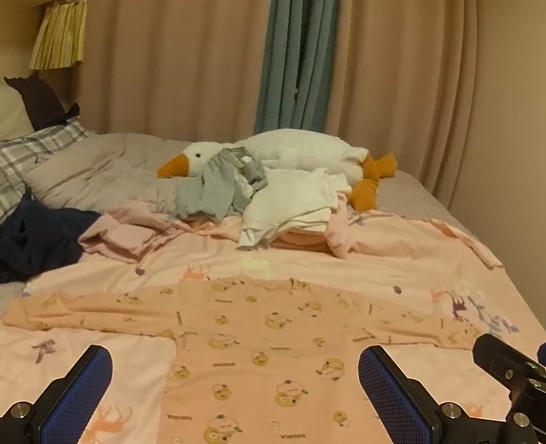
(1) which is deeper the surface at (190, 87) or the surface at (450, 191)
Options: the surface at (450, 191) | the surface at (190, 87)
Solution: the surface at (450, 191)
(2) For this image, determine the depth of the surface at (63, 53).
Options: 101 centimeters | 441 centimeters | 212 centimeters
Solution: 101 centimeters
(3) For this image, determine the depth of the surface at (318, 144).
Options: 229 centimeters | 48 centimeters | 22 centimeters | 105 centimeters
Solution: 105 centimeters
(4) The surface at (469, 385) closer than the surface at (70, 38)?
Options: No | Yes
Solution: Yes
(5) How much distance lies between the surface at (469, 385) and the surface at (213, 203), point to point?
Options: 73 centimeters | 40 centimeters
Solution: 73 centimeters
